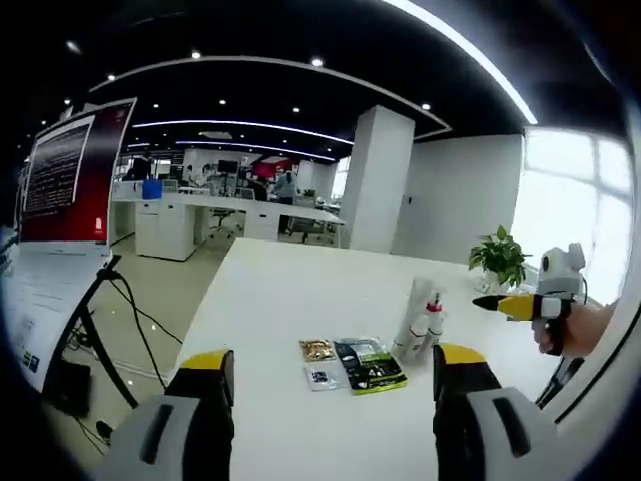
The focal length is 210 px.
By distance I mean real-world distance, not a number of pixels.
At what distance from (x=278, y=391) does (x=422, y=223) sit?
3.564m

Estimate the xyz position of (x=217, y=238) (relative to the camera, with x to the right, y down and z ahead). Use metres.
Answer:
(-1.913, -0.258, 3.243)

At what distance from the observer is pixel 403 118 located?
8.314 ft

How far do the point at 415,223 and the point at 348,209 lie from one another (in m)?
1.313

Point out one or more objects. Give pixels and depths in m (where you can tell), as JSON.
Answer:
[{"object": "white table", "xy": [280, 301], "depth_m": 0.564}, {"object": "potted plant", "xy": [499, 263], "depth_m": 0.858}, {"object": "stand", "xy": [91, 330]}, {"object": "red pump", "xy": [434, 319], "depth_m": 0.385}, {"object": "tall white tube", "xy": [416, 306], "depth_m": 0.385}]

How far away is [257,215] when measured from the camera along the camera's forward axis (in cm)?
223.6

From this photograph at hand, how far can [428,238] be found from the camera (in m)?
3.196

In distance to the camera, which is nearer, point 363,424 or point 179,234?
point 363,424

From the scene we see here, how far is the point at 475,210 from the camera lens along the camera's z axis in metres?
2.350

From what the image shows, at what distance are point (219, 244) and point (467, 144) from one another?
4.177 metres

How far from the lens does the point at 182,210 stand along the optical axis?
1956 millimetres

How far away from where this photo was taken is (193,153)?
4624 mm

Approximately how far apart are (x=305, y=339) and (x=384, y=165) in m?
2.823

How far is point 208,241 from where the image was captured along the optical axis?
305.5 cm

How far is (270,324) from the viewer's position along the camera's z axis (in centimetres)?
45.5

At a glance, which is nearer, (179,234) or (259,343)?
(259,343)

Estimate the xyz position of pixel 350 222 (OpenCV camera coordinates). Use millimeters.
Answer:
(284, -445, 3000)

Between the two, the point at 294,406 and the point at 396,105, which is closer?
the point at 294,406
